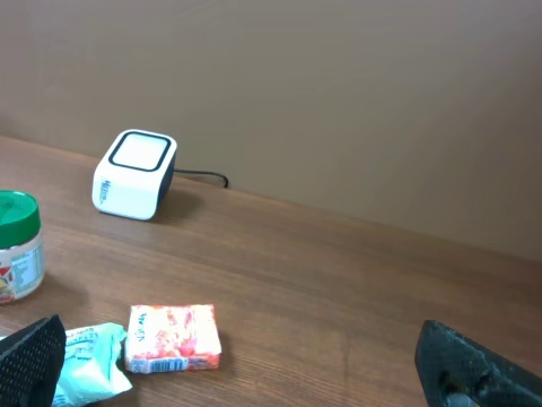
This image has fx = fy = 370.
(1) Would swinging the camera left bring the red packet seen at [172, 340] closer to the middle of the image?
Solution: yes
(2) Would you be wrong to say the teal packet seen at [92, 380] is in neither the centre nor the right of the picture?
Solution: no
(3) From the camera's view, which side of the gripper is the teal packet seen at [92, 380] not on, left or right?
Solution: right
